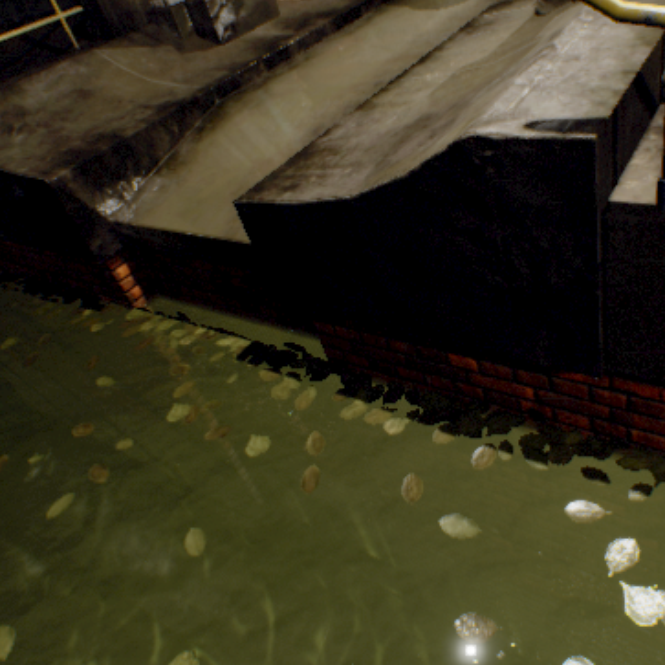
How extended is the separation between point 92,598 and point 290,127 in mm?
6110

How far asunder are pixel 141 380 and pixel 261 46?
3191mm

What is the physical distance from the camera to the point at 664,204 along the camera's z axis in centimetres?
164

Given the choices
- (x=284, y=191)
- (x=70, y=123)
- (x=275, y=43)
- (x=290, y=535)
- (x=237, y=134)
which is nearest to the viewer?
(x=284, y=191)

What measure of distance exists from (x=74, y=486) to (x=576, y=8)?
8.13 metres

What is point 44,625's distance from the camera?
24.3 ft

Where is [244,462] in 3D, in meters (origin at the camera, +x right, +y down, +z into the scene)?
(-0.81, 1.21, 5.85)

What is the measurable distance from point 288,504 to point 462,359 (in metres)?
4.05

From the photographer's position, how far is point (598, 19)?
2.30 meters

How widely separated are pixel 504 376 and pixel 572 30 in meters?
1.52

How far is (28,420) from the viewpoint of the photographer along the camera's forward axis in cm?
919

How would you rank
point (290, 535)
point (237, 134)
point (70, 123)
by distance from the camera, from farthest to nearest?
point (290, 535) > point (70, 123) > point (237, 134)

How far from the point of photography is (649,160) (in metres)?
1.88

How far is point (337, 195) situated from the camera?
237 centimetres

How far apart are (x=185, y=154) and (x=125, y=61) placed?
4.79ft

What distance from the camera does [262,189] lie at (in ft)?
9.05

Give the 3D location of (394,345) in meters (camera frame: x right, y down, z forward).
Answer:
(0.33, 0.05, 2.95)

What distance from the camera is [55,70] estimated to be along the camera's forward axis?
15.8 feet

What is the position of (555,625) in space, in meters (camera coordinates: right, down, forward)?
(1.56, 2.00, 4.06)

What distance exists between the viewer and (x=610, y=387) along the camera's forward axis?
228 cm

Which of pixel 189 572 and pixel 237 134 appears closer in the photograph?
pixel 237 134

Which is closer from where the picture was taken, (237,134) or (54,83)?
(237,134)

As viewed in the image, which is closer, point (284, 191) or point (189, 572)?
point (284, 191)
